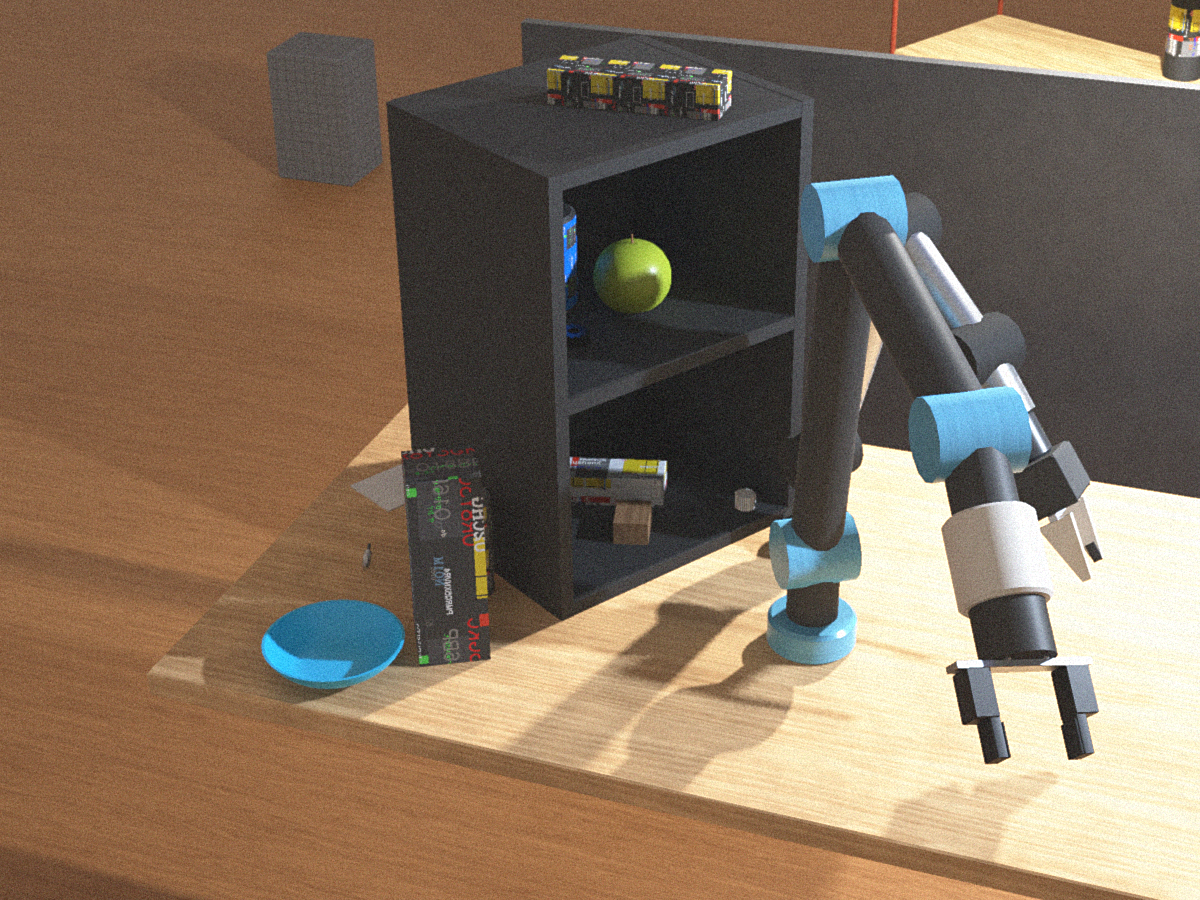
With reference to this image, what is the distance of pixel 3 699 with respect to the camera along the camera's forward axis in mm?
3102

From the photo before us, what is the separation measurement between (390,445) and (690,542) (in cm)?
43.9

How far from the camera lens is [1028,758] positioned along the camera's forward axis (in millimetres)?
1860

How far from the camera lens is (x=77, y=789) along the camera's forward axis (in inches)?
114.40

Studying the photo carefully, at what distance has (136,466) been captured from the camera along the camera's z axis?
3.739 m

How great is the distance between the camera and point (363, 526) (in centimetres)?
224.3

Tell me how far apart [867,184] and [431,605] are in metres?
0.611

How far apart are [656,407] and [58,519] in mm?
1601

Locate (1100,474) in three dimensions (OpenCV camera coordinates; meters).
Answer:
(0.682, 0.033, 2.688)

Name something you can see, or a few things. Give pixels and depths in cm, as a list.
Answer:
- bowl (333, 643): 203.5 cm
- block (632, 522): 215.9 cm

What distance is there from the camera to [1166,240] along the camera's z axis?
8.205 ft

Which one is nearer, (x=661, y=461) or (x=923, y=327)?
(x=923, y=327)

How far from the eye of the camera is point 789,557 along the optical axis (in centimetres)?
193.7

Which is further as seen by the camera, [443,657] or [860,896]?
[860,896]

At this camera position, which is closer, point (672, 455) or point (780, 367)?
point (780, 367)

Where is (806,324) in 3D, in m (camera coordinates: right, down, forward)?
(0.287, -0.174, 2.740)

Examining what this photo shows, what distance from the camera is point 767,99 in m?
2.006

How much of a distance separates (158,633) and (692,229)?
4.735 ft
